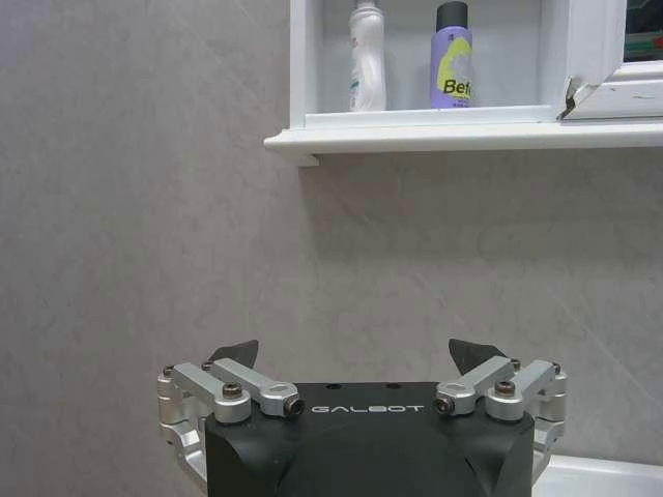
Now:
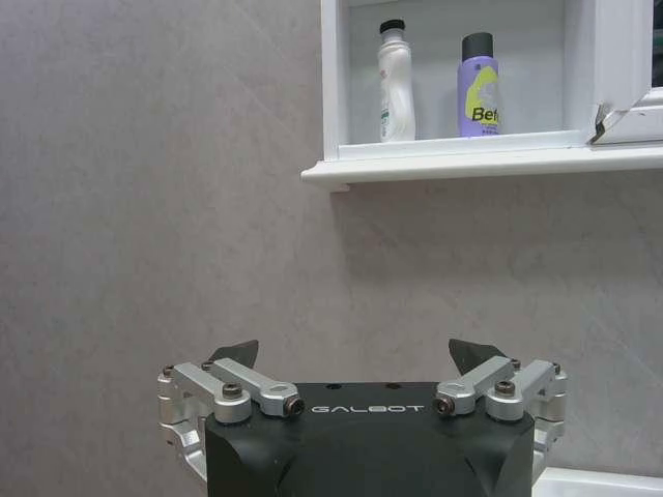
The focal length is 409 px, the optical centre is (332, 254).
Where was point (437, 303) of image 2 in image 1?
[405, 284]
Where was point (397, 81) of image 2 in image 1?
[368, 49]
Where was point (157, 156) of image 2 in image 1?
[121, 124]
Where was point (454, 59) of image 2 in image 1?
[428, 31]
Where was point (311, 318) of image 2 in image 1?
[276, 296]
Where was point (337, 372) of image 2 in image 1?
[301, 352]
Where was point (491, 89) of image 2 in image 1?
[464, 61]
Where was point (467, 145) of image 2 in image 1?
[436, 117]
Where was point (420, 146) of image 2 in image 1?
[390, 116]
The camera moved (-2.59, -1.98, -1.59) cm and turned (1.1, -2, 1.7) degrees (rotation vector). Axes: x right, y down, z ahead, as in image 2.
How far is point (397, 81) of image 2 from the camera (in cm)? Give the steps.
Match in image 1: (368, 49)
Lens distortion: small
Corrected for the turn = (368, 49) rotated by (-1.1, 2, -1.7) degrees = (376, 57)
Shift in y = 57 - 81 = -24 px
Pixels from centre = 57 - 254 = -197 px
Depth = (focal length × move down - pixels from centre × move ahead) / shift = (409 × (-1.98) - (-197) × (-1.59)) / (-24) = (-809.82 - 313.23) / (-24) = -1123.05 / (-24) = 46.8 cm
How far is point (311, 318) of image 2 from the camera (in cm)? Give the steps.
Match in image 1: (276, 296)
Lens distortion: small
Corrected for the turn = (276, 296) rotated by (-1.1, 2, -1.7) degrees = (292, 305)
Shift in x = 292 - 311 = -19 px
Pixels from centre = 292 - 332 = -40 px
Depth = (focal length × move right - pixels from centre × move ahead) / shift = (409 × (-2.59) - (-40) × (-1.59)) / (-19) = (-1059.31 - 63.6) / (-19) = -1122.91 / (-19) = 59.1 cm
